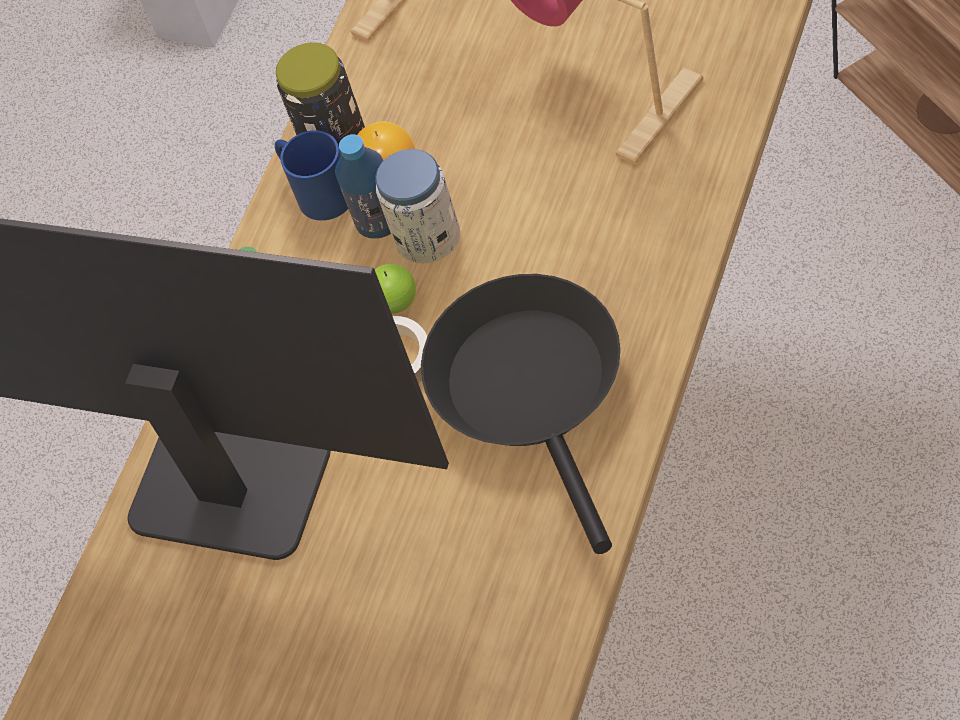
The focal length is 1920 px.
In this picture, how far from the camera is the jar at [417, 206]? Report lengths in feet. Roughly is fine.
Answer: The camera sees the jar at [417, 206] at a depth of 8 ft.
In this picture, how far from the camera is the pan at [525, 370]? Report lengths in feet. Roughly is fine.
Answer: The camera sees the pan at [525, 370] at a depth of 8 ft.
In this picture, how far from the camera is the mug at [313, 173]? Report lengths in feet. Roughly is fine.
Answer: The camera sees the mug at [313, 173] at a depth of 8 ft.
